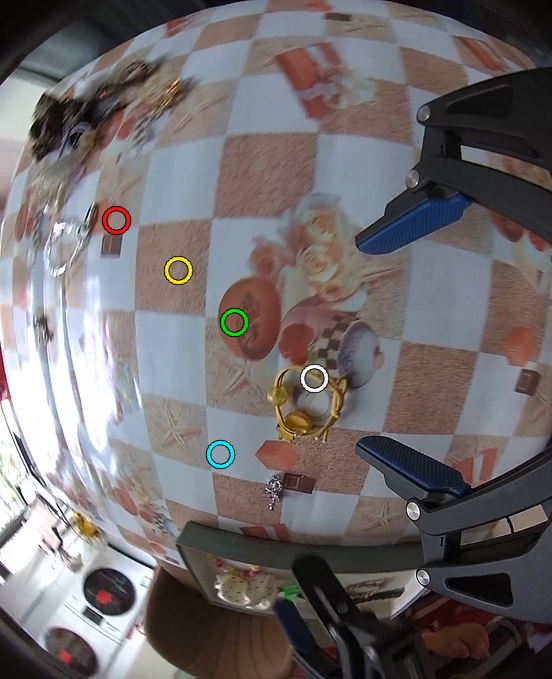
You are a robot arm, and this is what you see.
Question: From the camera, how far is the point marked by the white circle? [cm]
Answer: 15.8

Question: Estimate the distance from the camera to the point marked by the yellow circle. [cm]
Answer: 16.3

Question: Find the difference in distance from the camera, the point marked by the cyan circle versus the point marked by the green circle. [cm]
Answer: 2.9

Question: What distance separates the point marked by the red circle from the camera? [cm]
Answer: 15.9

